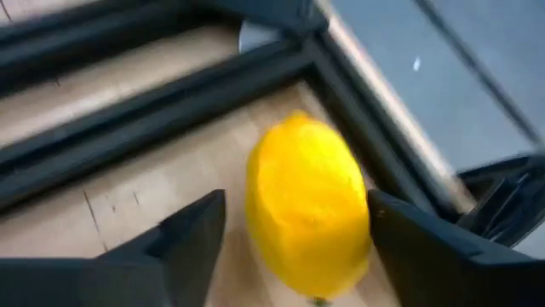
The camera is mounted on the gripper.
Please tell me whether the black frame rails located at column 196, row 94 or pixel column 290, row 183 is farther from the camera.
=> black frame rails located at column 196, row 94
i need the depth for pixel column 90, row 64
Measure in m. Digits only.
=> 0.132
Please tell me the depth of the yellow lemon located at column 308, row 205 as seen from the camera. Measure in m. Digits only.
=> 0.086
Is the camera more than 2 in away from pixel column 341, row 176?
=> Yes
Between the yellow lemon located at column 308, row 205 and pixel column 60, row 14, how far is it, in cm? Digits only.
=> 13.7
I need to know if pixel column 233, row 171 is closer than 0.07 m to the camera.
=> No
